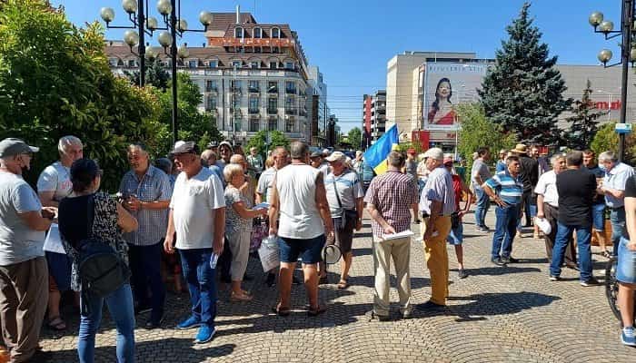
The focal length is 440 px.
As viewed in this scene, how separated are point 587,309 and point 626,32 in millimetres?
9072

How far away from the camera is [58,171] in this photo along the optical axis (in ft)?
14.7

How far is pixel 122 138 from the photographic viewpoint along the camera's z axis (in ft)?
18.7

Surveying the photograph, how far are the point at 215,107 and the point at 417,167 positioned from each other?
70533mm

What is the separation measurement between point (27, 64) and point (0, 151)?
72.2 inches

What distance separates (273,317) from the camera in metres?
5.03

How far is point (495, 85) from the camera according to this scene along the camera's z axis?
32.4 meters

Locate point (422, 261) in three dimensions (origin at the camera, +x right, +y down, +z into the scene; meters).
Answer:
(1.77, 1.37, 7.57)

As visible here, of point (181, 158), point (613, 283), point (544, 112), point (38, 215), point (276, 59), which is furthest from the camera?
point (276, 59)

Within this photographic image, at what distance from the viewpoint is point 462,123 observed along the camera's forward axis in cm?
3369

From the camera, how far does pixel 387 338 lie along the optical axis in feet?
14.4

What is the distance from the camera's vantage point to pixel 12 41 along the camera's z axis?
193 inches

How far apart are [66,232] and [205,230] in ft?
4.57

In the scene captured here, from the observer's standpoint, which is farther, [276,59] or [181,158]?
[276,59]

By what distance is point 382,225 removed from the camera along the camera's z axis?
4.84m

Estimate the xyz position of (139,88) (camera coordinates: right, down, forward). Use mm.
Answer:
(-2626, -1370, 6539)

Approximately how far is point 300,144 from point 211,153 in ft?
8.07

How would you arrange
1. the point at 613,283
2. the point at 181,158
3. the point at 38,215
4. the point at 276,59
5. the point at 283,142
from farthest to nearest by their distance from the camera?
1. the point at 276,59
2. the point at 283,142
3. the point at 613,283
4. the point at 181,158
5. the point at 38,215

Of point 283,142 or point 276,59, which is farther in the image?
point 276,59

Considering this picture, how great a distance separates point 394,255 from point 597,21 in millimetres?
11396

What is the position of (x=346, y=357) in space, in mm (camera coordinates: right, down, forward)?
(256, 1575, 3982)

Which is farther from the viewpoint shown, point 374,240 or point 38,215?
point 374,240

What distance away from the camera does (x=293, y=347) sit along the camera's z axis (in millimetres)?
4203
